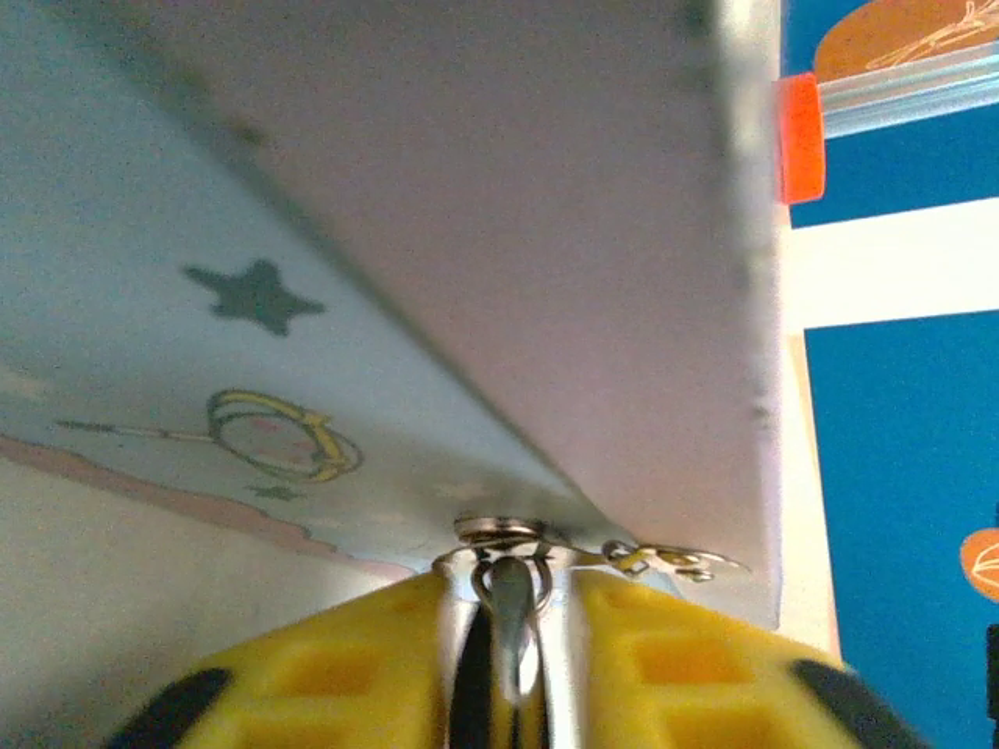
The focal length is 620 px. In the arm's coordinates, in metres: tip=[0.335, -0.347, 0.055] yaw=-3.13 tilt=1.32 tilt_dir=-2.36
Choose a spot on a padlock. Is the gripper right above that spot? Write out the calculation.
Padlock: at (509, 640)
Going straight down, the gripper lands at: (311, 598)
Gap right in the image ≈ -0.024 m (measured parallel to the ground, though from here the point appears right of the landing spot)
Gap up in the image ≈ -0.003 m
Image right, in the arm's axes = (cos(yaw), sin(yaw)) = (cos(-3.13), sin(-3.13)) = (-1.000, -0.012)
Image up, in the arm's axes = (-sin(yaw), cos(yaw)) = (0.012, -1.000)
Move = gap right * image right + gap up * image up = -0.024 * (-1.000, -0.012) + (-0.003) * (0.012, -1.000) = (0.024, 0.003) m
Goal = tip + move = (0.335, -0.347) + (0.024, 0.003) = (0.359, -0.344) m
Distance to move = sqrt(0.024^2 + 0.003^2) = 0.024 m
Lined up (within 0.02 m)? 0.024 >= 0.02, so no
